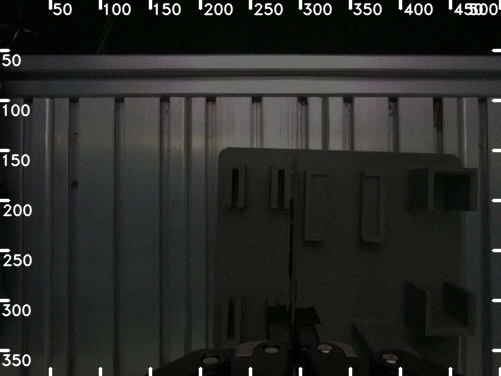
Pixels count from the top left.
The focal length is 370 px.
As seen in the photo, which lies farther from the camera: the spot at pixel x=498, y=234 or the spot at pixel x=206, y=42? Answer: The spot at pixel x=206, y=42
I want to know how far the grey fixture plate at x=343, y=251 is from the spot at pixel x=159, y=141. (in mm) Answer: 182 mm
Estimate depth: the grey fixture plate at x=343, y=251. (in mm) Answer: 306 mm
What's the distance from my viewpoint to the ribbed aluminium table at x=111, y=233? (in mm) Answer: 321 mm
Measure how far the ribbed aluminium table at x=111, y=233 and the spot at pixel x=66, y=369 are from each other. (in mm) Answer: 121 mm
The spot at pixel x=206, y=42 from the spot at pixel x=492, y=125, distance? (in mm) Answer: 994 mm
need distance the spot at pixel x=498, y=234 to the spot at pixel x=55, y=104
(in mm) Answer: 400 mm
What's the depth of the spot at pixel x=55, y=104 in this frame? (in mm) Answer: 324 mm
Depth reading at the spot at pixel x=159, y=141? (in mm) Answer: 322 mm
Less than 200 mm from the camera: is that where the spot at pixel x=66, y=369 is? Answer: No
